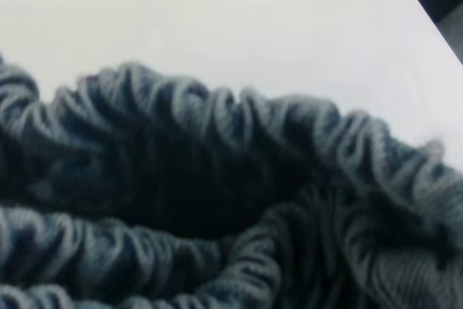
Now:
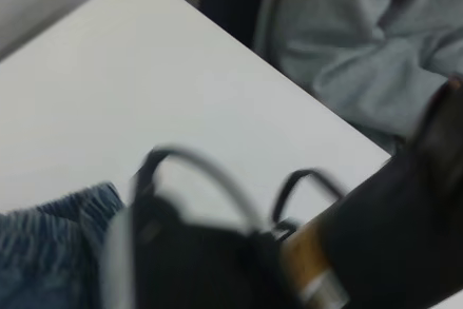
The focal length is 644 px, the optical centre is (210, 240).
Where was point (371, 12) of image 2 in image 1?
out of view
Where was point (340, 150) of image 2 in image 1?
out of view
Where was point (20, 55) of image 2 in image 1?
out of view
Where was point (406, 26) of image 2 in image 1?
out of view
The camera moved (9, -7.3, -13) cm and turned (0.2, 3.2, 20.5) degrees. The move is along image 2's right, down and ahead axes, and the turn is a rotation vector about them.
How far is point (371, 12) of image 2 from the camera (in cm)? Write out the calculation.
Same point in image 1: out of view, so can't triangulate
Estimated depth ≈ 94.9 cm
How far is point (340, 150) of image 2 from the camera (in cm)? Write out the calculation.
Same point in image 1: out of view, so can't triangulate
Estimated depth ≈ 71.5 cm
